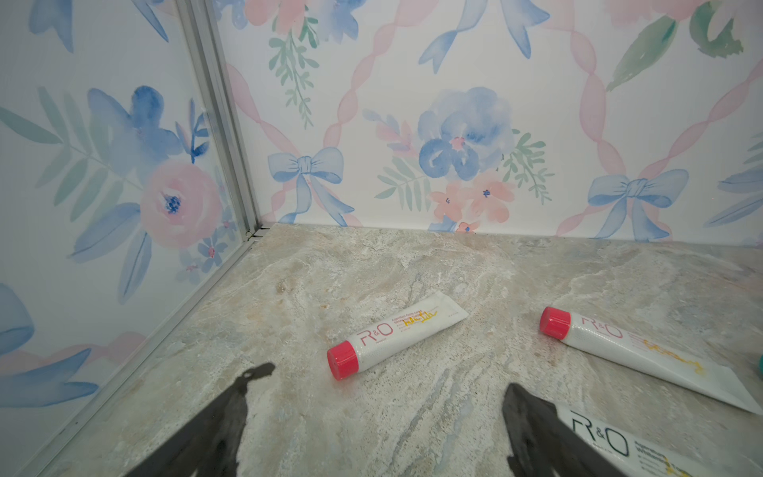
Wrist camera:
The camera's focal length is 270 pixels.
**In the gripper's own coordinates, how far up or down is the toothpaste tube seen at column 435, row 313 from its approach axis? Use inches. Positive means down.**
4.4

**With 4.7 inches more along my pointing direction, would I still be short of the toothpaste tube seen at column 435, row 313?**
Yep

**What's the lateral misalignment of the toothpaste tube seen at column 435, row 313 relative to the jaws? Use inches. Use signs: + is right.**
2.5

